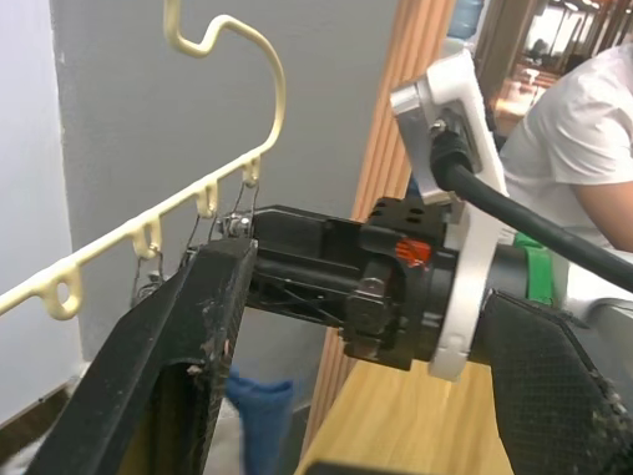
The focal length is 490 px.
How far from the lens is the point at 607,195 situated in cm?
74.3

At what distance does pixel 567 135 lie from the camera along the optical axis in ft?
2.52

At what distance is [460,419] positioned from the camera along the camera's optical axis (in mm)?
441

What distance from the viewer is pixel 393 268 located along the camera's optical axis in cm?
15.9

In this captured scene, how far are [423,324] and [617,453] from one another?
0.10m

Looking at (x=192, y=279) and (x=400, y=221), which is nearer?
(x=192, y=279)

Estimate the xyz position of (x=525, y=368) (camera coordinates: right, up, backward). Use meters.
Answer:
(0.036, -0.023, -0.082)

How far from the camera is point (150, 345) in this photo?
64 mm

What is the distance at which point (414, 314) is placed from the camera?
15.7 centimetres

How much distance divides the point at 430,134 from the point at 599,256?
5.5cm

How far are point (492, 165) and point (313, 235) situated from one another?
67mm

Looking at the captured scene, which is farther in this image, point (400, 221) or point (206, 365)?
point (400, 221)

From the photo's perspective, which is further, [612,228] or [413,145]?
[612,228]

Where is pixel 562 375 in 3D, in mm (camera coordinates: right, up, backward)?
(38, -21, -72)

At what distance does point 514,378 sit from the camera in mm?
85

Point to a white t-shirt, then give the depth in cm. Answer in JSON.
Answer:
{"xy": [602, 146], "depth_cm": 74.9}

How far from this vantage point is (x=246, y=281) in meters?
0.09

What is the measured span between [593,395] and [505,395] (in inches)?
0.94
